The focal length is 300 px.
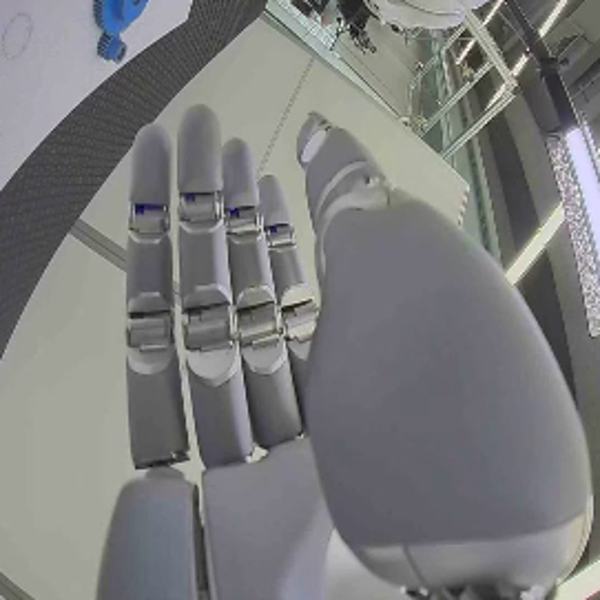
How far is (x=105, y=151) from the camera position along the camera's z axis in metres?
0.33

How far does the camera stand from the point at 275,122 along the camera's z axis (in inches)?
49.32

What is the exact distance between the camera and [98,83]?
0.23 metres

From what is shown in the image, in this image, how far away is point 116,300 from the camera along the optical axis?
0.78m

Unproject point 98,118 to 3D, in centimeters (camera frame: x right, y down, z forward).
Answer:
(-23.2, -15.0, 27.4)

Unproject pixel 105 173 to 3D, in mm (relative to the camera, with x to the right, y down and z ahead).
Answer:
(-276, -129, 360)

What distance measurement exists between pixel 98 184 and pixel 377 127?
1201 millimetres

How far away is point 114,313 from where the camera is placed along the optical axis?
2.563 ft

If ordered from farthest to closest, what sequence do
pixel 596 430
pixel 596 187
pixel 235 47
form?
1. pixel 596 430
2. pixel 235 47
3. pixel 596 187

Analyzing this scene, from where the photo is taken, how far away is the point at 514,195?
2304 mm

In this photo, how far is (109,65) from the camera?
0.23 meters

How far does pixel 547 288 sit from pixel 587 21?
2779 millimetres

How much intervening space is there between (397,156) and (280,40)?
27.60 inches

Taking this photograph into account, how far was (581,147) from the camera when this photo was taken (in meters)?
0.41

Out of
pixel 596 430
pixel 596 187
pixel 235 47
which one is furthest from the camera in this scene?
pixel 596 430

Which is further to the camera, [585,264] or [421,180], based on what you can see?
[421,180]

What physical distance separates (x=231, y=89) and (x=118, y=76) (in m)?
1.04

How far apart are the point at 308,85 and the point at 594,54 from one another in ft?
11.26

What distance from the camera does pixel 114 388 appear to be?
78.9 cm

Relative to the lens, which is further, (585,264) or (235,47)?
(235,47)

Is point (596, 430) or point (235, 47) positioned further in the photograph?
point (596, 430)

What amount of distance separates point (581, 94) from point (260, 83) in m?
3.38

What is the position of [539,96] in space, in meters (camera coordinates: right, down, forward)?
(2.339, -1.600, 2.043)
